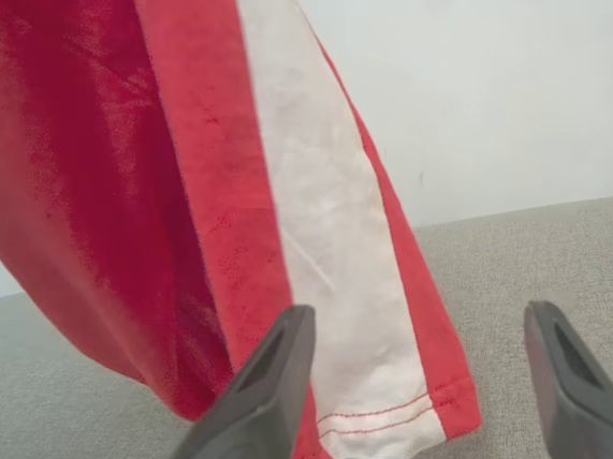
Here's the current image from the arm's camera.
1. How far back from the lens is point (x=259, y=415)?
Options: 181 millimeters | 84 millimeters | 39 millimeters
84 millimeters
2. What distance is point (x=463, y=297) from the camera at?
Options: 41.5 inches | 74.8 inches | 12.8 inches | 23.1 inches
12.8 inches
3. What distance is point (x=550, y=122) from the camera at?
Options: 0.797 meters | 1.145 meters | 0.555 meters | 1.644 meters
0.555 meters
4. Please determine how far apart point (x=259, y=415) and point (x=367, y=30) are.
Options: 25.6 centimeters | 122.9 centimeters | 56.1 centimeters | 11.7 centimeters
56.1 centimeters
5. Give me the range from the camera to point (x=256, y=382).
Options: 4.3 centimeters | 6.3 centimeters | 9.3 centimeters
9.3 centimeters
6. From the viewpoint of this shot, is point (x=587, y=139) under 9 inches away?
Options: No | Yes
No
